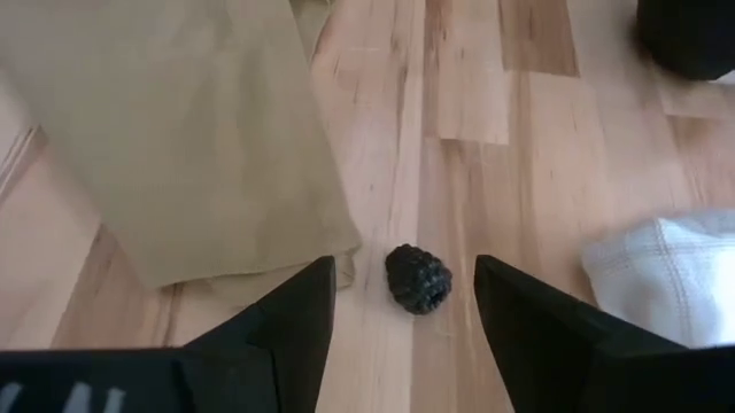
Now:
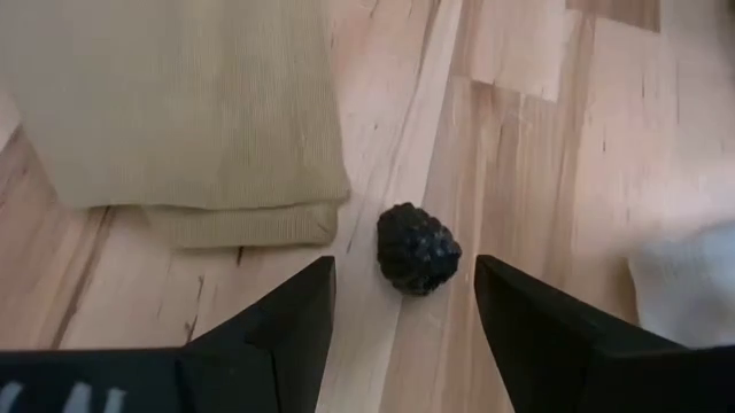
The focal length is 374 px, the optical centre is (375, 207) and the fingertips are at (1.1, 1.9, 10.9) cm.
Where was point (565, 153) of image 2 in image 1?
[522, 184]
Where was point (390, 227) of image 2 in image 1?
[395, 265]
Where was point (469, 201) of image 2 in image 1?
[453, 234]
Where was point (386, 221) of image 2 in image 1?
[391, 261]
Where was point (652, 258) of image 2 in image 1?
[596, 257]
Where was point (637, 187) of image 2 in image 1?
[583, 202]
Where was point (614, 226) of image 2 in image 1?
[570, 237]
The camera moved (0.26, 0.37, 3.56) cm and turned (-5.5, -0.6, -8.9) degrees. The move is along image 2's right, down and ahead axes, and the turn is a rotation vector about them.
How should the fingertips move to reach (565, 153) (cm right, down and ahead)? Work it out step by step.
In image 1: (522, 184)
Lens distortion: small
Without the rotation = (522, 184) rotated by (5.5, 0.6, 8.9) degrees = (532, 171)
Shift in x = 532 - 565 = -33 px
Pixels from centre = 532 - 375 = 157 px
Depth = (focal length * move right - pixels from centre * move ahead) / shift = (374 * 0.26 - 157 * 3.56) / (-33) = (97.24 - 558.92) / (-33) = -461.68 / (-33) = 14.0 cm
Right of the camera = (x - centre x) * depth / focal length = (565 - 375) * 14.0 / 374 = 7.1 cm
Down from the camera = (y - centre y) * depth / focal length = (153 - 207) * 14.0 / 374 = -2.0 cm
Offset = (right, down, depth) - fingertips = (7.1, -2.0, 14.0) - (1.1, 1.9, 10.9) = (6.0, -3.9, 3.1) cm
Would closing now pinch that exact spot? no
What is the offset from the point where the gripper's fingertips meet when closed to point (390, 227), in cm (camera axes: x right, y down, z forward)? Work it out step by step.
In image 1: (395, 265)
Lens distortion: small
Without the rotation = (395, 265) rotated by (5.5, 0.6, 8.9) degrees = (392, 231)
Shift in y = 231 - 227 = 4 px, too small to triangulate
Estimated depth ≈ 10.8 cm
Right of the camera = (x - centre x) * depth / focal length = (390 - 375) * 10.8 / 374 = 0.4 cm
Down from the camera = (y - centre y) * depth / focal length = (227 - 207) * 10.8 / 374 = 0.6 cm
Offset = (right, down, depth) - fingertips = (0.4, 0.6, 10.8) - (1.1, 1.9, 10.9) = (-0.7, -1.3, -0.1) cm
Would closing now pinch that exact spot? maybe
